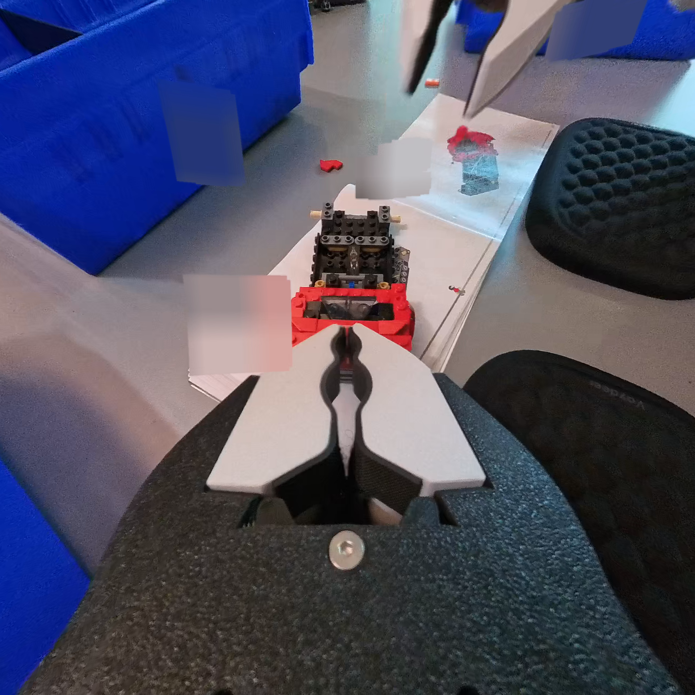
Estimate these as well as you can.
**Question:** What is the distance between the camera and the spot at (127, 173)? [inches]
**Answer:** In this image, the depth of the spot at (127, 173) is roughly 7.6 in.

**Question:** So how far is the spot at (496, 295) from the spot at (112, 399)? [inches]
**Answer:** The spot at (496, 295) and the spot at (112, 399) sit about 9.6 in from each other.

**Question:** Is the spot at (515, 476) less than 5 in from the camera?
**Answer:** yes

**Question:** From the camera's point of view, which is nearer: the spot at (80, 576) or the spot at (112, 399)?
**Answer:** Of the spot at (80, 576) and the spot at (112, 399), the one in front from the camera's view is the spot at (80, 576).

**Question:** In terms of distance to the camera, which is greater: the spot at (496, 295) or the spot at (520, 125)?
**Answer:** Out of the spot at (496, 295) and the spot at (520, 125), the one further from the camera is the spot at (520, 125).

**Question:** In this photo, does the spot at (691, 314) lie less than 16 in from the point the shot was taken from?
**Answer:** yes

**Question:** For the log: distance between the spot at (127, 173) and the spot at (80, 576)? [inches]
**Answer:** As the crow flies, the spot at (127, 173) to the spot at (80, 576) is 8.9 in.

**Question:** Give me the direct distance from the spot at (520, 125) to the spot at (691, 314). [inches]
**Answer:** The direct distance between the spot at (520, 125) and the spot at (691, 314) works out to 8.9 in.

